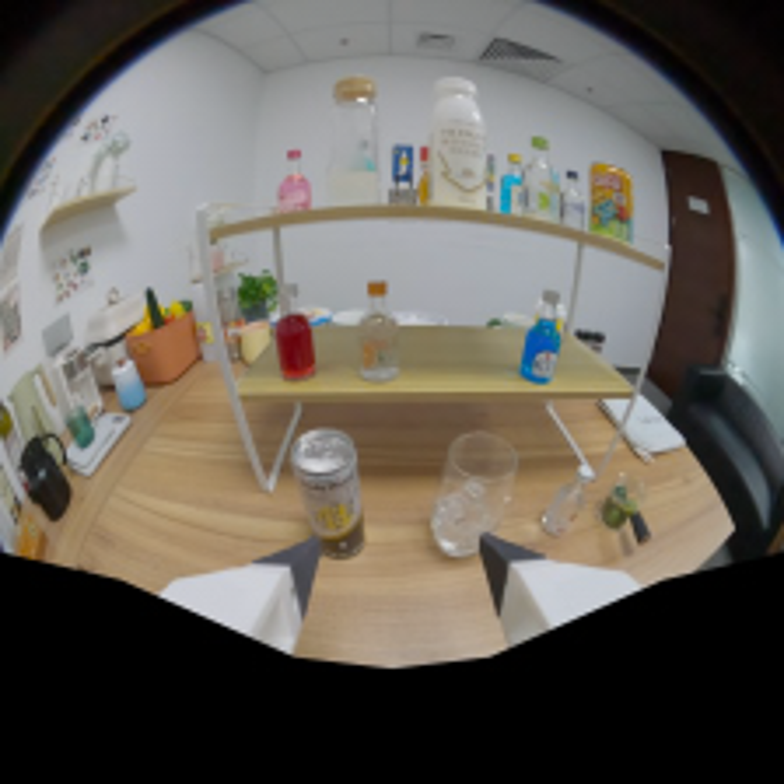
Prompt: To help a person at the camera spot the orange cap near (376, 288), should I tell them it's right or left of the blue bottle near (540, 341)?
Response: Left

Prompt: For a person facing the camera, which one is on their left, the orange cap near (376, 288) or the blue bottle near (540, 341)?
Response: The blue bottle

